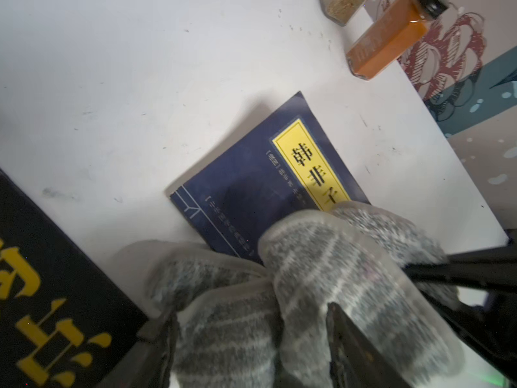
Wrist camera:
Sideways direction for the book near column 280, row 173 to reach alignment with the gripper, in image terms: left.
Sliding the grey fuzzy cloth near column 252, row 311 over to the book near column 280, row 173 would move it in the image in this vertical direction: up.
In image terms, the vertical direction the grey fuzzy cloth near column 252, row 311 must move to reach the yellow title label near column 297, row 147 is up.
